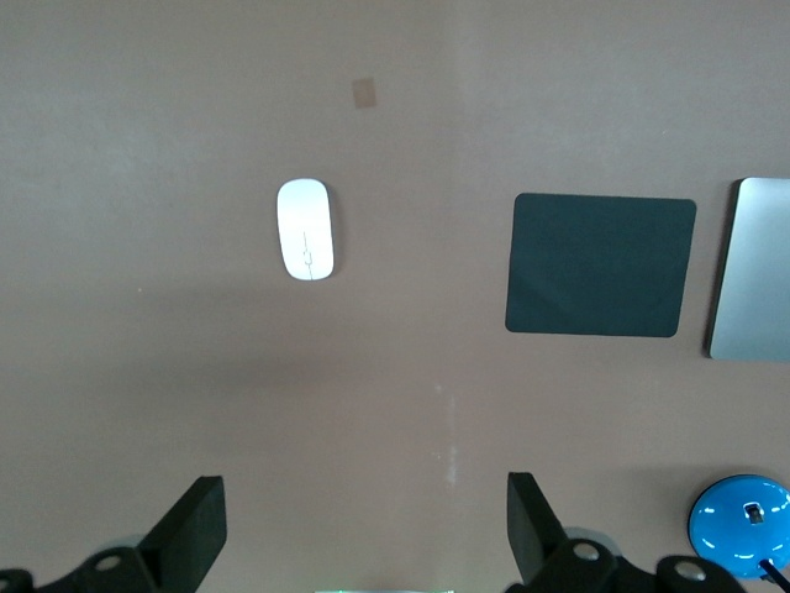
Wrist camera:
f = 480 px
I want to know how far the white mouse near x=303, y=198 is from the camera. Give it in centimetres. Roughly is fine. 53 cm.
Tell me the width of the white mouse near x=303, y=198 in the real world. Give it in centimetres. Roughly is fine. 6 cm.
